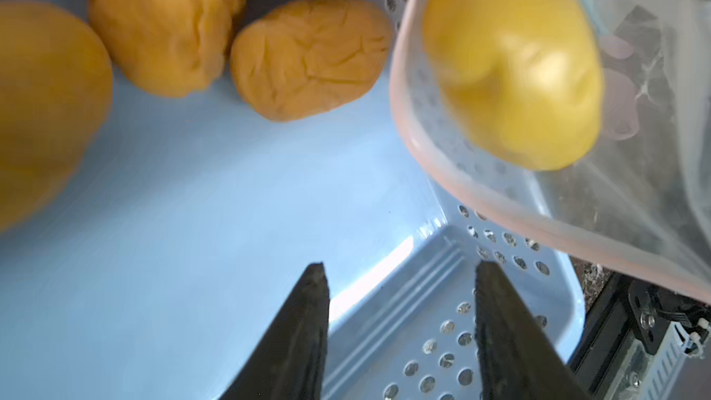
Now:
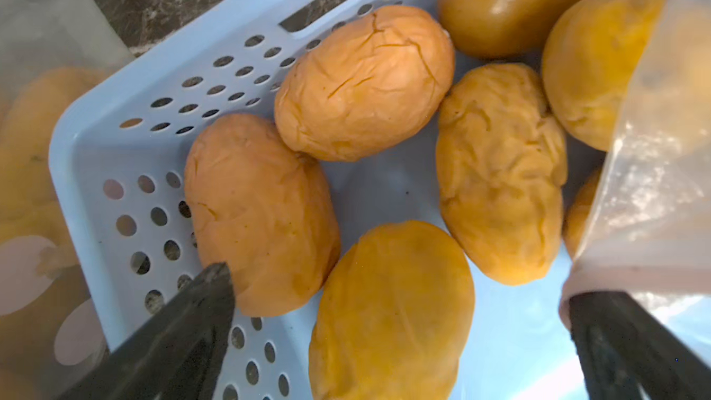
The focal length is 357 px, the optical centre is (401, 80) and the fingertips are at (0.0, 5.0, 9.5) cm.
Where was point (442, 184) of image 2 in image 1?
out of view
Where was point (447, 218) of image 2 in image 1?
[92, 14]
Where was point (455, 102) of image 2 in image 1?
out of view
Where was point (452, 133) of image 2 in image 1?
out of view
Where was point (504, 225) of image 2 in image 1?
[154, 12]
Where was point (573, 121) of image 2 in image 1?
out of view
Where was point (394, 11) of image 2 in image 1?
out of view
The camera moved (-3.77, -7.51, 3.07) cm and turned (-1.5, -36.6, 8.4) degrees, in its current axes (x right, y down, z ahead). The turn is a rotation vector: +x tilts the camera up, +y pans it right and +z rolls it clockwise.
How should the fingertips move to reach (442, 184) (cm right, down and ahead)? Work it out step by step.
Same point in image 1: out of view, so can't triangulate
Depth by eye ≈ 15.9 cm
Right of the camera ≈ 1.8 cm
Down from the camera ≈ 4.3 cm
From the fingertips = (right, down, depth) − fingertips = (1.8, 4.3, 15.9) − (0.0, 5.0, 9.5) = (1.8, -0.7, 6.4) cm
Would closing now pinch that exact spot? no
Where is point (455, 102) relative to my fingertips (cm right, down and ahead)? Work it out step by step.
Same point in image 1: out of view, so can't triangulate
Depth by eye ≈ 15.6 cm
Right of the camera = (x − centre x) × depth ÷ focal length = (455 − 401) × 15.6 ÷ 357 = 2.4 cm
Down from the camera = (y − centre y) × depth ÷ focal length = (102 − 80) × 15.6 ÷ 357 = 1.0 cm
From the fingertips = (right, down, depth) − fingertips = (2.4, 1.0, 15.6) − (0.0, 5.0, 9.5) = (2.4, -4.0, 6.1) cm
Would closing now pinch that exact spot? no
